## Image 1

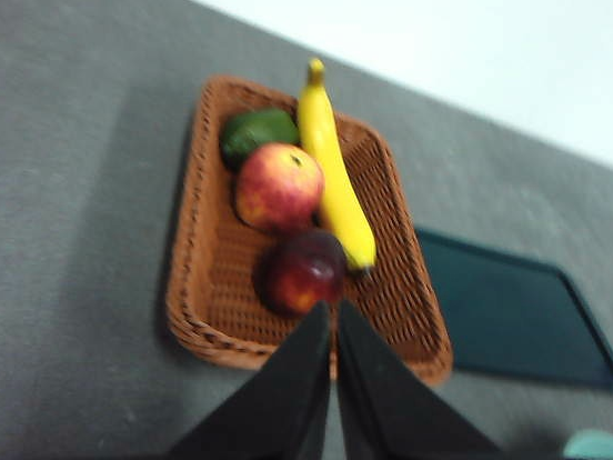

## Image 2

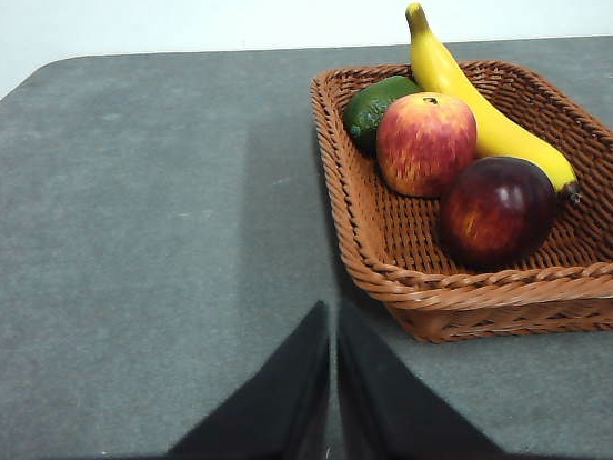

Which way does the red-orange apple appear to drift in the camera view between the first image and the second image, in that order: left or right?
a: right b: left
a
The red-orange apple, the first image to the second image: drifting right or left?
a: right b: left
a
